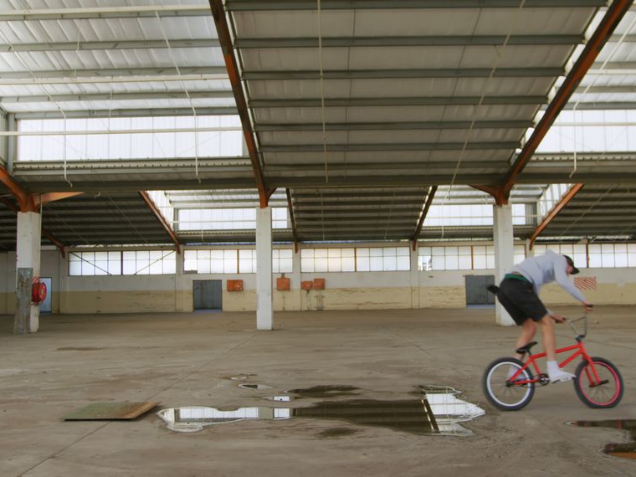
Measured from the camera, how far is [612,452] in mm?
4999

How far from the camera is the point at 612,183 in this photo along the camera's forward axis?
22.5 meters

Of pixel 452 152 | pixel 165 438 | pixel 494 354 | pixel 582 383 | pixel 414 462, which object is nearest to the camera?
pixel 414 462

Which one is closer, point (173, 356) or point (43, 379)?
point (43, 379)

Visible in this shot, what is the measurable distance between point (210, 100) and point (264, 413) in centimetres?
1814

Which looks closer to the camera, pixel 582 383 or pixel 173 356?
pixel 582 383

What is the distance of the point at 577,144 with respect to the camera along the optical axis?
2563 centimetres

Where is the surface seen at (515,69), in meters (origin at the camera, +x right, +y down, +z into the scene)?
(4.92, -4.19, 15.82)

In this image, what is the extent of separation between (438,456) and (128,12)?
15.5 m

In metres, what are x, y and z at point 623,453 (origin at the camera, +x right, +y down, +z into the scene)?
(2.38, 1.67, 4.97)

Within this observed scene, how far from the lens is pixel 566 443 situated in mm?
5320

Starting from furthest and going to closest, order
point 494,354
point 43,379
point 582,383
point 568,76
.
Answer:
point 568,76 > point 494,354 > point 43,379 > point 582,383

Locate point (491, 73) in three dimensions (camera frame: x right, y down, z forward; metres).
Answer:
(4.30, -4.10, 15.79)

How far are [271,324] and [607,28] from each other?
44.9 feet

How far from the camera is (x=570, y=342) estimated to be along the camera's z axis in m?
15.0

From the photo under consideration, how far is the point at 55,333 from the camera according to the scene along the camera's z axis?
71.8ft

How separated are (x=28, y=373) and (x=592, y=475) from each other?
9468 millimetres

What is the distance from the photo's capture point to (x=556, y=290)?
37725 mm

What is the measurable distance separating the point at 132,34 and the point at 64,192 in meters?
7.60

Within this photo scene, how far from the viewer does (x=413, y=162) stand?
20659mm

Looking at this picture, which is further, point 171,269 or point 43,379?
point 171,269

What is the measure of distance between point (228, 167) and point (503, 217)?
9.71 m

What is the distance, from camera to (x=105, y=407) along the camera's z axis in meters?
7.35
